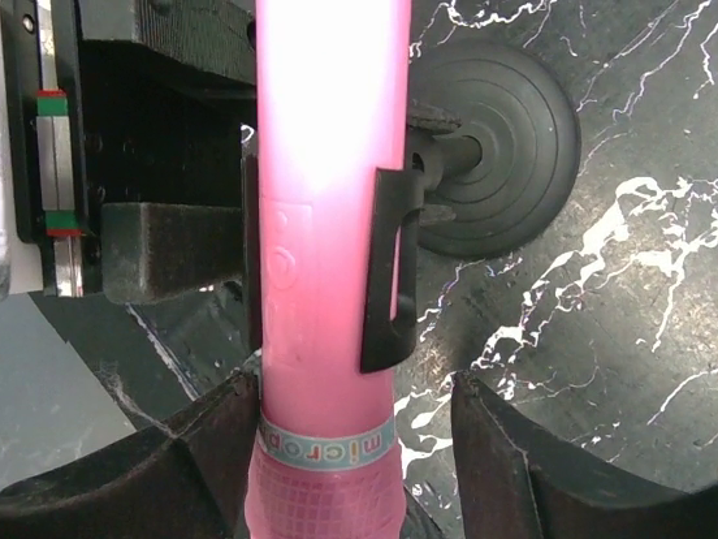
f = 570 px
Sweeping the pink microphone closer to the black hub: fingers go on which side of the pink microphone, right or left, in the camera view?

left

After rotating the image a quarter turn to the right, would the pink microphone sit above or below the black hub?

above

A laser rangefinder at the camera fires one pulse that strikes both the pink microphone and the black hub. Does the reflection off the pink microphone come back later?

no

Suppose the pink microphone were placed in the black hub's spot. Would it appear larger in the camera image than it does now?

no

